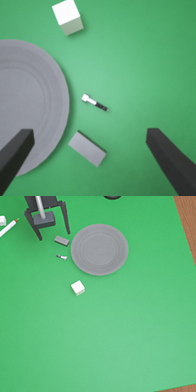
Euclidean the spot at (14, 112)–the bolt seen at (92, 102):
12.4cm.
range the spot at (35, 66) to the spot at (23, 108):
6.7cm.
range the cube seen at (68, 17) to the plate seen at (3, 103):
16.5cm.
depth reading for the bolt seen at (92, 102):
20.7cm.
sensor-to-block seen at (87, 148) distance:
19.9cm.
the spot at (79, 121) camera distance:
21.7cm.
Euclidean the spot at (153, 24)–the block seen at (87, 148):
21.0cm.
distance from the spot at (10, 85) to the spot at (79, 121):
12.4cm.
